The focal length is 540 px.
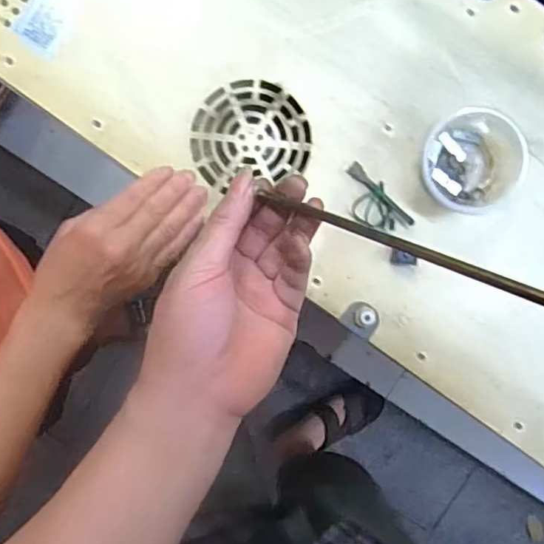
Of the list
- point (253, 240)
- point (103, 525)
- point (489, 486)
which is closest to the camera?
point (103, 525)

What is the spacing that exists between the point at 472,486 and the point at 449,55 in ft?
3.961

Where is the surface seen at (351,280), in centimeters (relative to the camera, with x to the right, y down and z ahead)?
(6.7, 0.6, 44.9)

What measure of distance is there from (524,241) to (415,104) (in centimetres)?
14.8

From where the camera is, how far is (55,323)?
16.32 inches

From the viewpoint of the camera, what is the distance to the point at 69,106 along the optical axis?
44.2 centimetres

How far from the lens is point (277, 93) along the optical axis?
445 mm

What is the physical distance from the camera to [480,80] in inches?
17.23

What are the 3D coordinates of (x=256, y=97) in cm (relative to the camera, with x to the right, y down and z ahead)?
(-1.2, -14.5, 44.6)

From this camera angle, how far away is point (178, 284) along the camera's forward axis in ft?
0.988

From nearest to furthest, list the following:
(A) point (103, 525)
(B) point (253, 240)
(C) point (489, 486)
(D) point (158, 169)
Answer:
(A) point (103, 525) → (B) point (253, 240) → (D) point (158, 169) → (C) point (489, 486)

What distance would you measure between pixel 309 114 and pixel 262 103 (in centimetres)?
3.9

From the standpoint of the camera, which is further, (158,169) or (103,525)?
(158,169)

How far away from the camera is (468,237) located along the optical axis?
0.444 meters

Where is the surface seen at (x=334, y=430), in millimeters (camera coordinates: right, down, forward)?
(152, 379, 1303)

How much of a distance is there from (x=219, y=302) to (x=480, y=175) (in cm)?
25.8

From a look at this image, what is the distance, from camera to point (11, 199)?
1.362m

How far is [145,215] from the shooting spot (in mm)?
416

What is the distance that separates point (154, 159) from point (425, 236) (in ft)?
0.751

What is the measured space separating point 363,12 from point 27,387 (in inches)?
15.48

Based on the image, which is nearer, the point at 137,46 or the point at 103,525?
the point at 103,525

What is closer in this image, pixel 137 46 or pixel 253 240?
pixel 253 240

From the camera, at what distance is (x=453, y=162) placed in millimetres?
436
